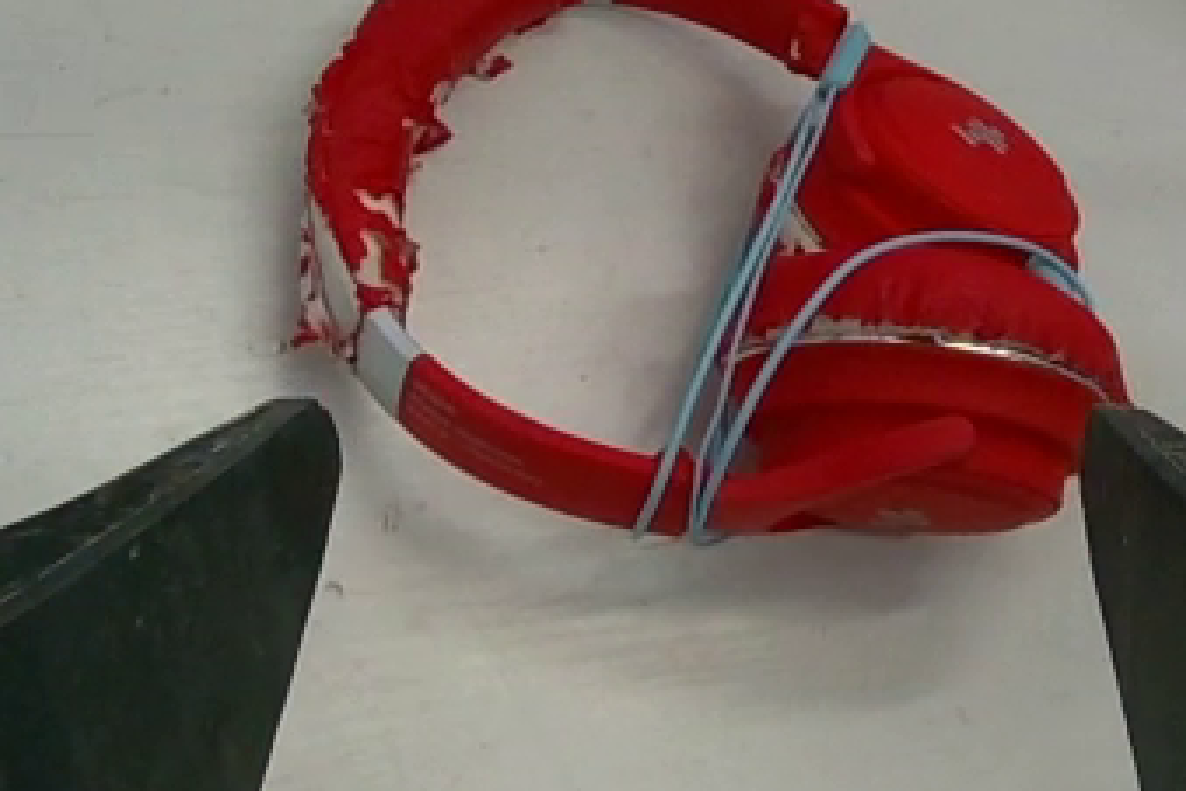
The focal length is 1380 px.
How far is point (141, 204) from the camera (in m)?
0.308
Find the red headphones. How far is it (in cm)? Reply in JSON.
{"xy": [911, 383], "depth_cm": 28.3}
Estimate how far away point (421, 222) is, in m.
0.334
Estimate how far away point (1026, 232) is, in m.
0.314
